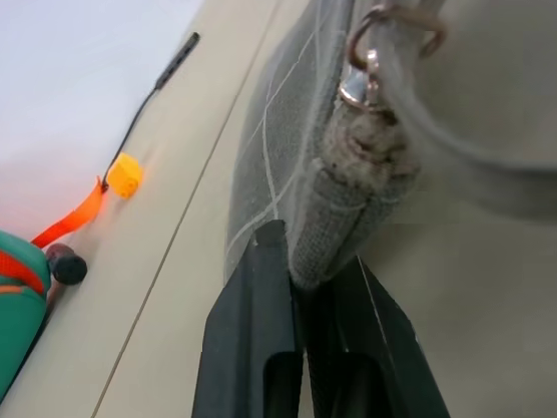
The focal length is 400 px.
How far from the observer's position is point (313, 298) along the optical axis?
68 mm

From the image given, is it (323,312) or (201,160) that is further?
(201,160)

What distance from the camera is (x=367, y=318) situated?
0.063 metres

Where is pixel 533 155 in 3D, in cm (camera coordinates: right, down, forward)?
(8.5, -1.8, 13.2)

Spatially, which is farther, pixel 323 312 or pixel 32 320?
pixel 32 320

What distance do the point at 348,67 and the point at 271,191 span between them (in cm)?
6.2

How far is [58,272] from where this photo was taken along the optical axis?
1.407 feet

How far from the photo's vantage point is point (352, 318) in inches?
2.46

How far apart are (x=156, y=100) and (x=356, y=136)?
653 mm

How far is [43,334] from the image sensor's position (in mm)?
471

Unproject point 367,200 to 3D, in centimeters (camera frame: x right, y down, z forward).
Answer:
(1.3, -0.1, 5.8)

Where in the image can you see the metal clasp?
(363, 73)

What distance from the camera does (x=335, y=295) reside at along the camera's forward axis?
6.5 centimetres

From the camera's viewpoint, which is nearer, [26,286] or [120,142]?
[26,286]

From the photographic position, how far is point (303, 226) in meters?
0.063

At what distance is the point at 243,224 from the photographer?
0.136 metres

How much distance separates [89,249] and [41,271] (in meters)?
0.074
